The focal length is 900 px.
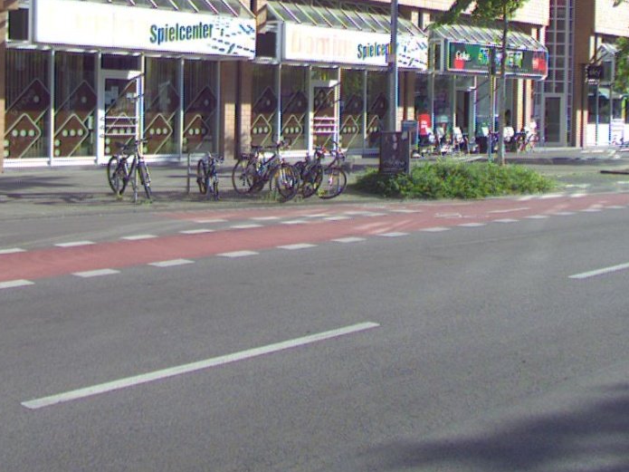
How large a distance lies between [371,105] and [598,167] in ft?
22.3

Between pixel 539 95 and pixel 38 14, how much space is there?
2503cm

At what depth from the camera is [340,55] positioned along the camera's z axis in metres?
25.5

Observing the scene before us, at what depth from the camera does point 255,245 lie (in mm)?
10736

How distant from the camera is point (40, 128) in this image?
65.0ft

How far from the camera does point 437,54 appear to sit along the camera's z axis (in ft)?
115

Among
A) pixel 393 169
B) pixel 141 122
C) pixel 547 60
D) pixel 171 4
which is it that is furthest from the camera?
pixel 547 60

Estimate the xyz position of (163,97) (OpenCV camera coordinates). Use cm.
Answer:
(-385, -336, 2252)

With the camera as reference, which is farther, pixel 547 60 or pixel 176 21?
pixel 547 60

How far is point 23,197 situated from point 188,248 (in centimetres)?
581

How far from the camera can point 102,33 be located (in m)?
19.2

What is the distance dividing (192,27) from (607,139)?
2592 cm

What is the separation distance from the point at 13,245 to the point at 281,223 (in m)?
4.20

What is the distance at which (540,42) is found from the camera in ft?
111

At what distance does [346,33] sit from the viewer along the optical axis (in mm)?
25566

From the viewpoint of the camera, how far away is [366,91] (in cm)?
2873

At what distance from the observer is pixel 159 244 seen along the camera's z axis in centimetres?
1059

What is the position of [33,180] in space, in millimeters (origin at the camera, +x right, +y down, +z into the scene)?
(-5506, -992, 17145)

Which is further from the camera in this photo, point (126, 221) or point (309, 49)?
point (309, 49)

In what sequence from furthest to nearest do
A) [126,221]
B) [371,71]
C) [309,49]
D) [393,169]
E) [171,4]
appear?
[371,71] → [309,49] → [171,4] → [393,169] → [126,221]

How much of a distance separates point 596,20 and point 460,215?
87.8 feet

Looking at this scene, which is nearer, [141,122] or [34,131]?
[34,131]

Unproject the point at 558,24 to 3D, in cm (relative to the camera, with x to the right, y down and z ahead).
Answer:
(997, -843, 3836)
